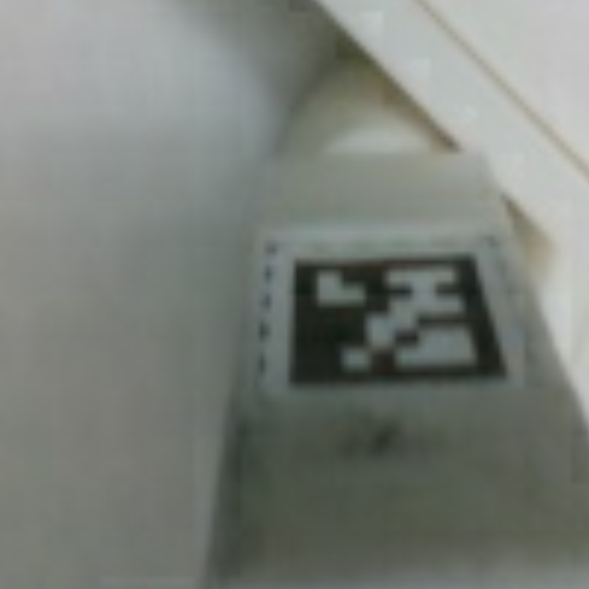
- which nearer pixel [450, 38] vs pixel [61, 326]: Pixel [450, 38].
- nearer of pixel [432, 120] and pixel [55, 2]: Pixel [432, 120].
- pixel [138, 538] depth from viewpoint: 0.170 meters.
